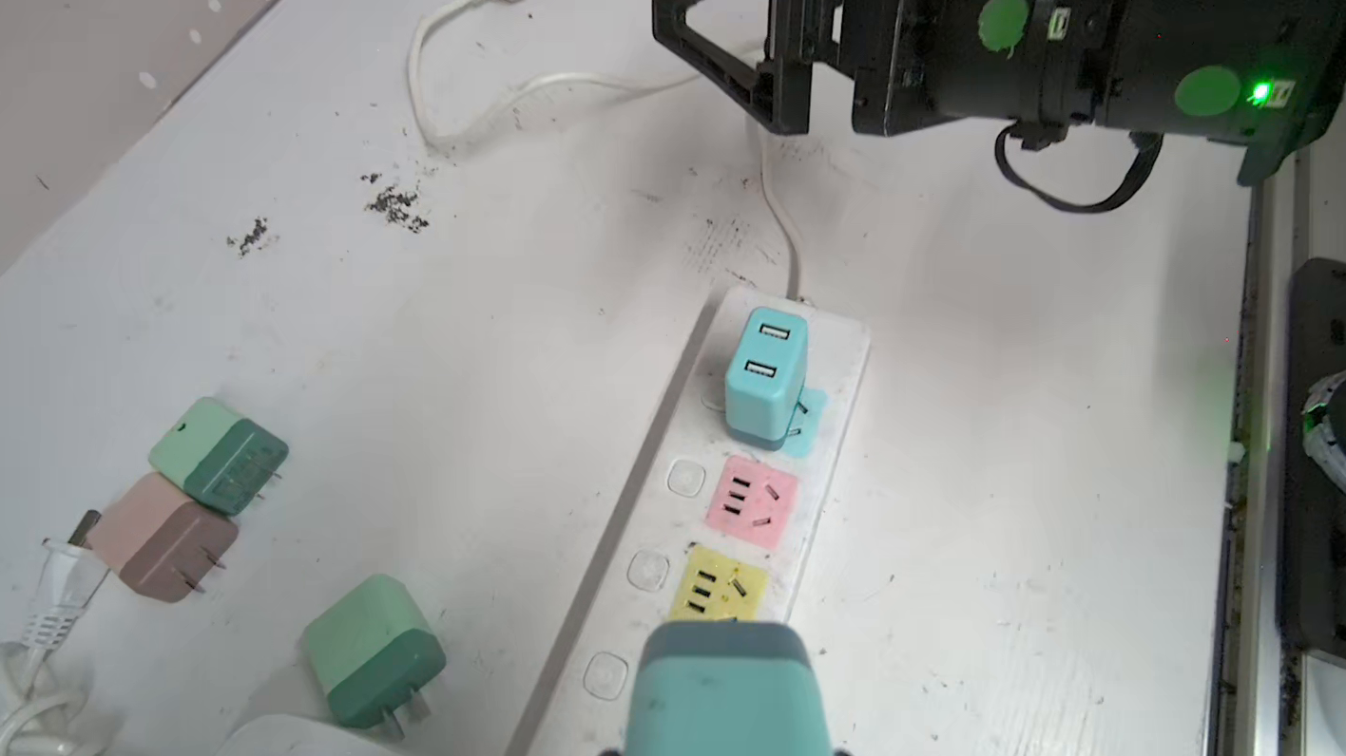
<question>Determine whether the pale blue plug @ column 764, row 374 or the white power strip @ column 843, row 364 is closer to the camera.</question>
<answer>the pale blue plug</answer>
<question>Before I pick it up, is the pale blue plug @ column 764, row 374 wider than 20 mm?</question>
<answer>yep</answer>
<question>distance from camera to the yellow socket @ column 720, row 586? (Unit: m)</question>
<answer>approx. 0.267 m</answer>
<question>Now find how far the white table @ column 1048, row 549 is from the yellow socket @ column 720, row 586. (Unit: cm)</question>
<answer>approx. 15.4 cm</answer>
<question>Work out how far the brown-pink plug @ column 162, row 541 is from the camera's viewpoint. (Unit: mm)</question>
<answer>approx. 296 mm</answer>
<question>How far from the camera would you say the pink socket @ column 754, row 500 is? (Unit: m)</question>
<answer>approx. 0.282 m</answer>
